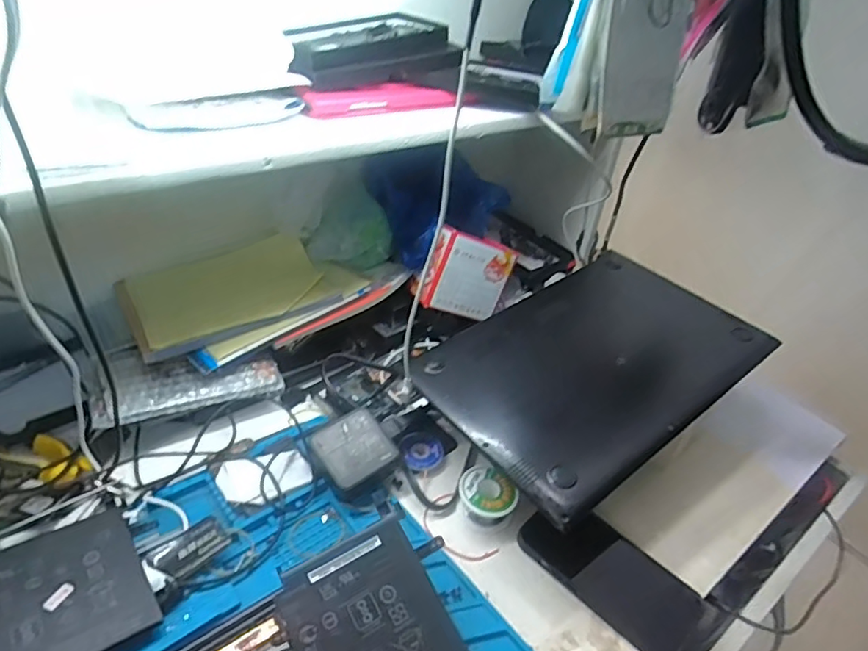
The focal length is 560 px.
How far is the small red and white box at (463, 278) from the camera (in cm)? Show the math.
Endpoints: (484, 238), (460, 316)
Physical size ≈ 9.9 cm
Apparent size = √((484 - 460)² + (316 - 238)²) = 82 px
Distance from the camera = focal length × physical size / apparent size = 560 × 9.9 / 82 = 67.6 cm
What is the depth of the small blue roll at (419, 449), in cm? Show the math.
Endpoints: (400, 451), (444, 451)
Physical size ≈ 4.5 cm
Apparent size = 444 - 400 = 44 px
Distance from the camera = focal length × physical size / apparent size = 560 × 4.5 / 44 = 57.3 cm
